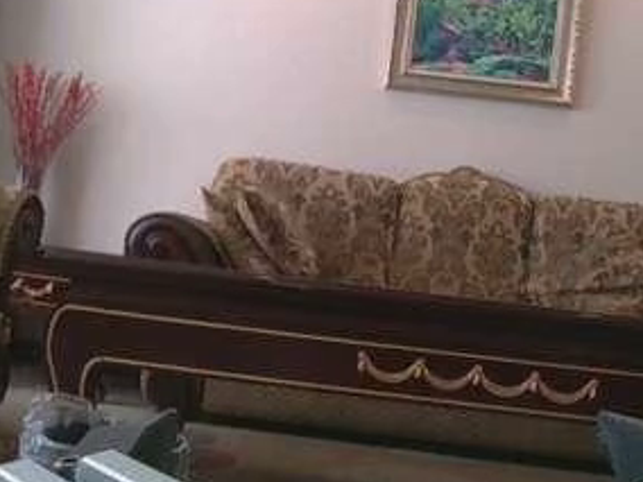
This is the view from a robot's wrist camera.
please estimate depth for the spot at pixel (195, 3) approx. 12.9 feet
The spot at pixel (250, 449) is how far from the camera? approx. 8.5 feet
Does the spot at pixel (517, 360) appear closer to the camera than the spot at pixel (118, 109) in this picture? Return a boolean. true
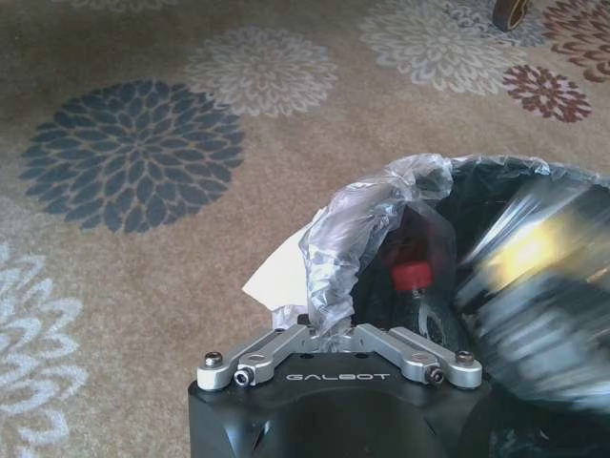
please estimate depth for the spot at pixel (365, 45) approx. 3.1 feet
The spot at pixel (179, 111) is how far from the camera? approx. 2.4 feet
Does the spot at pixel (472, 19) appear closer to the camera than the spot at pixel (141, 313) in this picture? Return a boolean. false
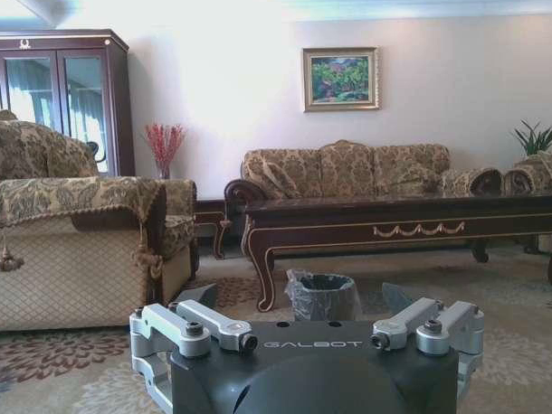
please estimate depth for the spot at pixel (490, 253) approx. 9.0 feet
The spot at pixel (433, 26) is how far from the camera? approx. 12.3 feet
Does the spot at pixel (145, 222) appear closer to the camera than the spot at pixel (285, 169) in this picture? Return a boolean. true
